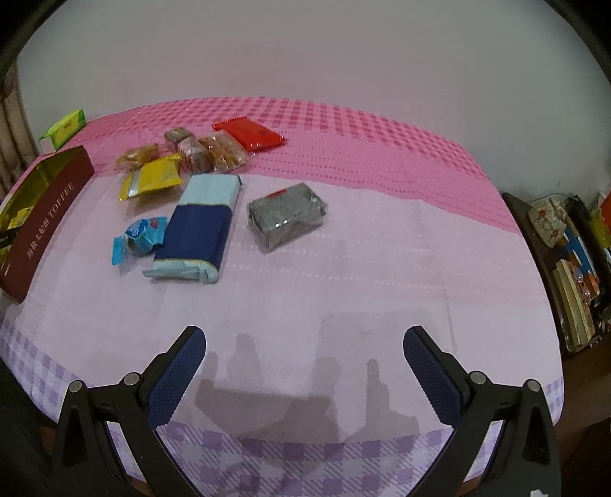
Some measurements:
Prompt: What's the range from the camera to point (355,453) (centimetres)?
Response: ~11.1 centimeters

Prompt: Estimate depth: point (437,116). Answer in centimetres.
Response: ~39.3 centimeters

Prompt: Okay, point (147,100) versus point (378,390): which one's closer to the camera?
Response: Point (378,390)

